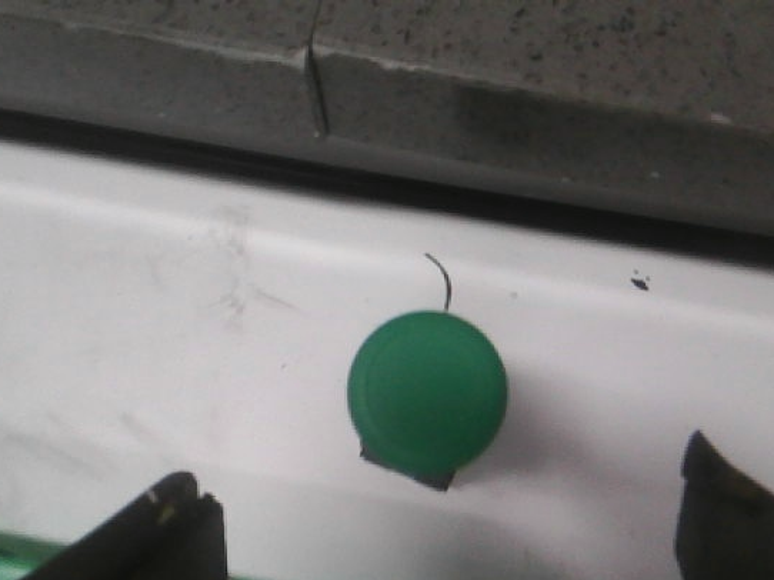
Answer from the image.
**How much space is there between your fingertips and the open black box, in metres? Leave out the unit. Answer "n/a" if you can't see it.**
n/a

